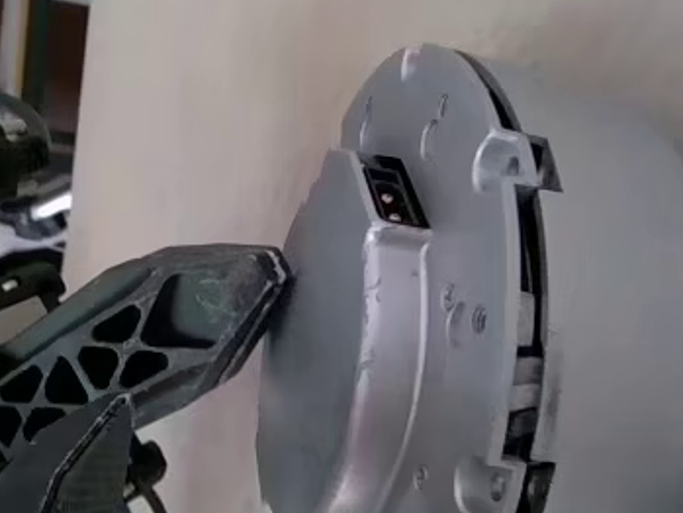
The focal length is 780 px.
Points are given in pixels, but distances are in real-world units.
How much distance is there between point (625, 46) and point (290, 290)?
0.062 meters

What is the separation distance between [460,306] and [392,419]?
0.063ft

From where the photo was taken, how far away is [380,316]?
0.091 metres

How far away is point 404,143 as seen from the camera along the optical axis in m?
0.097

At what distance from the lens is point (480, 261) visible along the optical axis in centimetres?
7.5

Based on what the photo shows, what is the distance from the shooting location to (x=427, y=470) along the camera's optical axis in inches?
3.12

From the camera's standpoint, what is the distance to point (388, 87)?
0.104 m

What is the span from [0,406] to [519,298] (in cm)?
10.9

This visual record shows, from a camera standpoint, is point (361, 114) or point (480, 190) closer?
point (480, 190)

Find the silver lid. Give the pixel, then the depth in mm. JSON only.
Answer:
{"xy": [388, 408], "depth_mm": 89}

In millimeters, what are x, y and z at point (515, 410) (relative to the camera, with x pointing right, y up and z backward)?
(16, -14, -70)

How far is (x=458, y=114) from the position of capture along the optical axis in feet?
0.275

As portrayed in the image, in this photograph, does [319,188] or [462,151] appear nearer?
[462,151]

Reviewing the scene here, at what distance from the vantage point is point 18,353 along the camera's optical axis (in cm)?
13.8

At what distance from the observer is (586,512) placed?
0.074m

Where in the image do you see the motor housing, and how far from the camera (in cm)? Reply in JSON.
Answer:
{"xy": [535, 369], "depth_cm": 6.9}

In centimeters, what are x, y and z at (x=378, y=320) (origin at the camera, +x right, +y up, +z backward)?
(0.4, -0.7, -9.1)

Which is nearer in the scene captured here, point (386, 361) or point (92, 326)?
point (386, 361)
